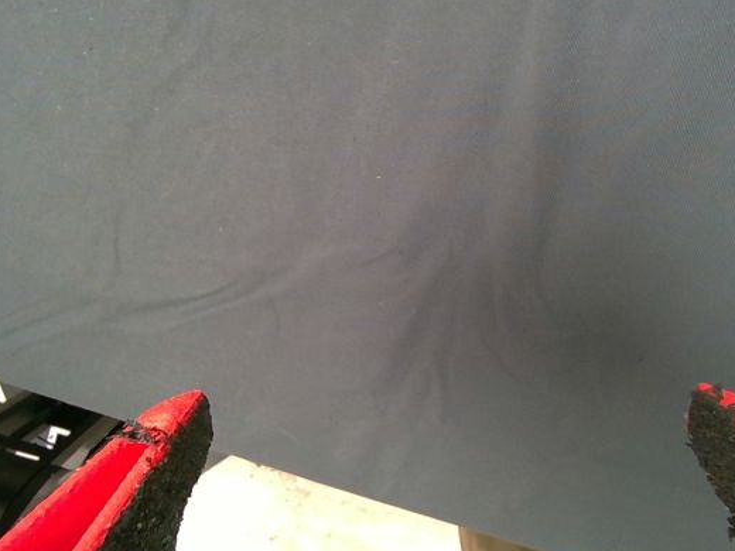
From the camera, how far is the spot at pixel (383, 356) in centimeters? Round it. Answer in a sentence.
Answer: Relative to the camera, the spot at pixel (383, 356) sits at a depth of 28 cm.
Can you see whether the spot at pixel (222, 60) or the spot at pixel (69, 376) is farther from the camera? Answer in a sentence.
Answer: Comparing the spot at pixel (69, 376) and the spot at pixel (222, 60), the more distant object is the spot at pixel (69, 376).
Please tell me the depth of the spot at pixel (47, 115) as seen from the camera. Use centimeters. Round it. Answer in a sentence.
Answer: From the viewpoint of this photo, the spot at pixel (47, 115) is 24 cm away.
What is the distance between the camera and the spot at pixel (464, 435) in centimeters? Round it. Answer in a sentence.
Answer: The spot at pixel (464, 435) is at a depth of 29 cm.
How far from the spot at pixel (92, 229) is the spot at pixel (383, 356) in centimeters? Round it. Answer in a sentence.
Answer: Going straight from the spot at pixel (383, 356) to the spot at pixel (92, 229) covers 15 cm.
Distance between the spot at pixel (222, 60) and the spot at pixel (69, 376) please
Use centimeters. Round it. Answer in a sentence.
Answer: A straight line from the spot at pixel (222, 60) to the spot at pixel (69, 376) would be 18 cm long.
Camera distance of the spot at pixel (34, 362) in centimeters? Round it. Answer in a sentence.
Answer: The range from the camera to the spot at pixel (34, 362) is 29 cm.
